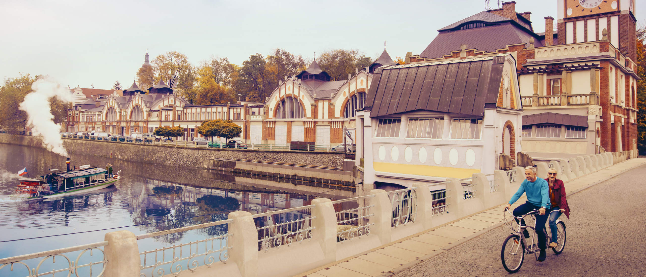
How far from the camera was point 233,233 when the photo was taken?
6547mm

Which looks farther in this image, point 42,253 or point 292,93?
point 292,93

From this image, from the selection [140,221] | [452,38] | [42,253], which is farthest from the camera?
[452,38]

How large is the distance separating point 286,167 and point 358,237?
108 feet

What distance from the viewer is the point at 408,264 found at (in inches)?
306

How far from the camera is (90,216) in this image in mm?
25156

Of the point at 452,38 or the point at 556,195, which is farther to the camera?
the point at 452,38

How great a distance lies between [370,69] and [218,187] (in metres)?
26.0

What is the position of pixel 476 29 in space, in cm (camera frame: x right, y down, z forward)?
(1504, -1066, 3862)

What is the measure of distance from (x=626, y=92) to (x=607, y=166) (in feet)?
37.7

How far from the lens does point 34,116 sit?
2995 inches

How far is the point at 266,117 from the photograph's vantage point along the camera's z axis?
56.2 m

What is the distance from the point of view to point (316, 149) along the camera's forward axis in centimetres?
4209

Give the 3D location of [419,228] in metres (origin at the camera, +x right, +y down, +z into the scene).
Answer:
(2.57, 2.38, 10.47)

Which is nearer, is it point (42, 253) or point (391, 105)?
point (42, 253)

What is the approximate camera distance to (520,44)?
32250mm

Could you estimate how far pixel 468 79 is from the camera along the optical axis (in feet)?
69.2

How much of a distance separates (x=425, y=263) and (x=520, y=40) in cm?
3375

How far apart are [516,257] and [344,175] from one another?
29153 millimetres

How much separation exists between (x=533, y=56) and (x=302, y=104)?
93.7ft

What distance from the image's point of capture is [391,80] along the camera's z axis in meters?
24.3

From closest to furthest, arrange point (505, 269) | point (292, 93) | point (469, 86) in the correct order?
point (505, 269), point (469, 86), point (292, 93)

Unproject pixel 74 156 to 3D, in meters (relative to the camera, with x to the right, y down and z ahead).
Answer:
(-43.66, 3.13, 69.38)
